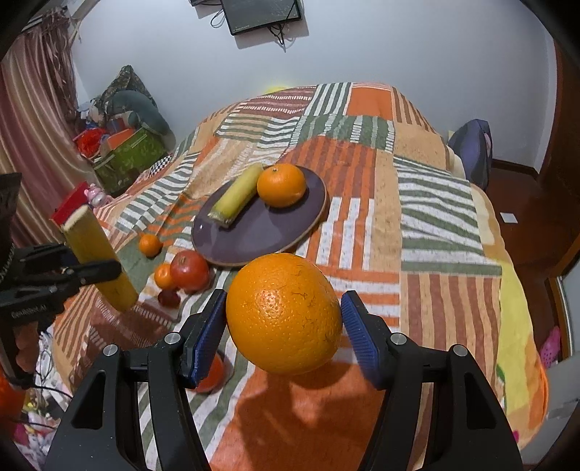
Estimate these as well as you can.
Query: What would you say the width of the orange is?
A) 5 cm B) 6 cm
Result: B
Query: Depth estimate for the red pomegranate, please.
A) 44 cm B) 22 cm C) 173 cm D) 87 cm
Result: B
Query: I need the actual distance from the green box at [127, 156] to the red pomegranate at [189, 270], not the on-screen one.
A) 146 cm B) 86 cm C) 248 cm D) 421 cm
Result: A
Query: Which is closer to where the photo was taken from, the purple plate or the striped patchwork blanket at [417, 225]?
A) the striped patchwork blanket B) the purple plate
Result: A
